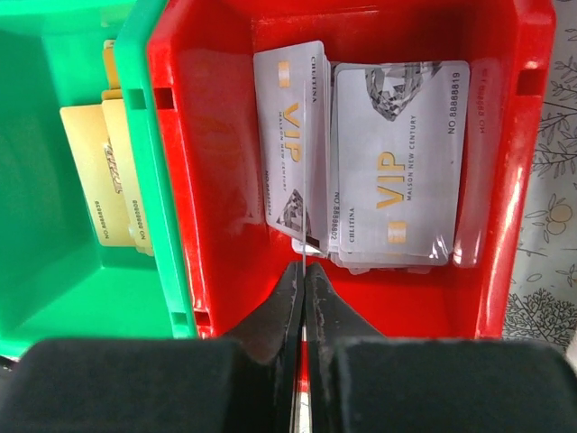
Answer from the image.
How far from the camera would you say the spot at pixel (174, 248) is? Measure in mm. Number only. 154
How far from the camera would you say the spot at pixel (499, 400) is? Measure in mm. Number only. 29
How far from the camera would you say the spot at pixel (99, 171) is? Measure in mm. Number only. 229
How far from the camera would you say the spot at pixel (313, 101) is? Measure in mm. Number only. 164
